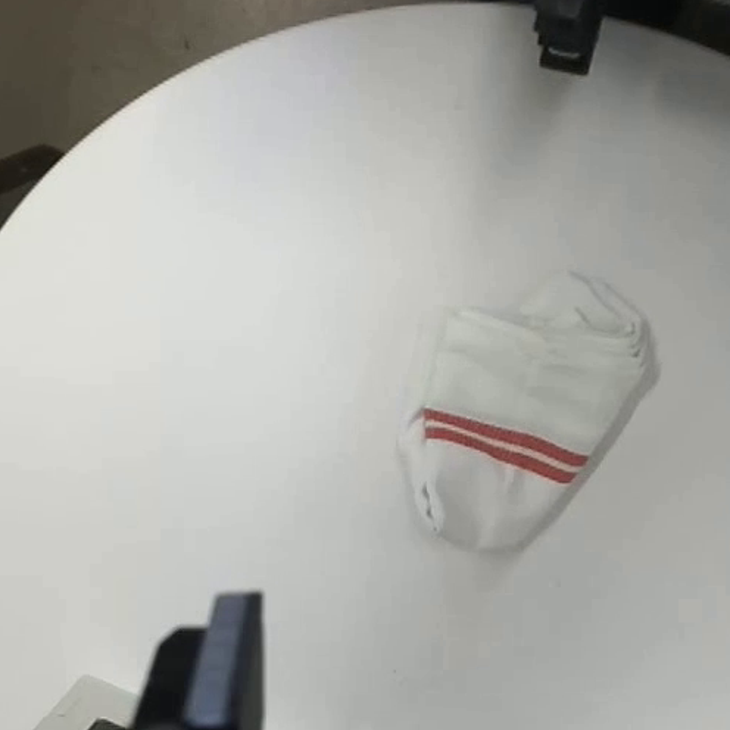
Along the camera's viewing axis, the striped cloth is 79.3 centimeters out.
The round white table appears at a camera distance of 87.2 centimeters.
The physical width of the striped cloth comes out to 15.2 centimeters.
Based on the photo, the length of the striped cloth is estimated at 22.3 centimeters.
